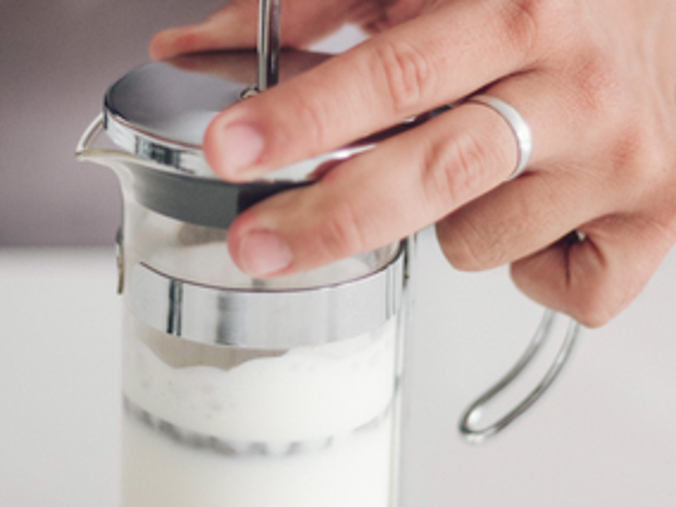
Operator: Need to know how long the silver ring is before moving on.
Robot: 0.021 meters
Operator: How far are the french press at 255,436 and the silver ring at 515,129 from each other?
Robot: 0.104 meters
